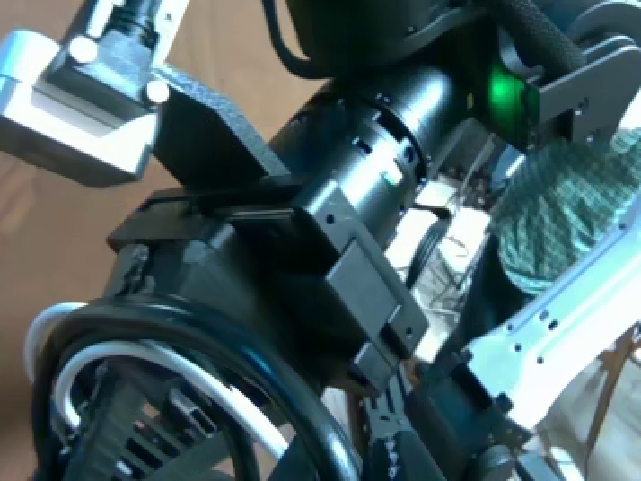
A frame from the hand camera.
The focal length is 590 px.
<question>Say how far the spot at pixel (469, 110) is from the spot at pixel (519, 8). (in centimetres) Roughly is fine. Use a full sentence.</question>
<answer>Going straight from the spot at pixel (469, 110) to the spot at pixel (519, 8) covers 4 cm.</answer>
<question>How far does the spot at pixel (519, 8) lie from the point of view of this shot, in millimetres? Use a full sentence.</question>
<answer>From the lens, the spot at pixel (519, 8) is about 201 mm away.</answer>
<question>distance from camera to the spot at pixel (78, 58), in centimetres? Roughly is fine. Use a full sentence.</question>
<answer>The camera is separated from the spot at pixel (78, 58) by 14 cm.</answer>
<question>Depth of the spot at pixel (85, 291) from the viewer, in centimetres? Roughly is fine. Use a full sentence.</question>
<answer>The distance from the camera to the spot at pixel (85, 291) is 62 cm.</answer>
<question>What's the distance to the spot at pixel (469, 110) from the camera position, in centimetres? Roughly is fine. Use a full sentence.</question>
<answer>Measured from the camera, the spot at pixel (469, 110) is 23 cm away.</answer>
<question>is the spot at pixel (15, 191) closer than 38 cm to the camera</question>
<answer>No</answer>
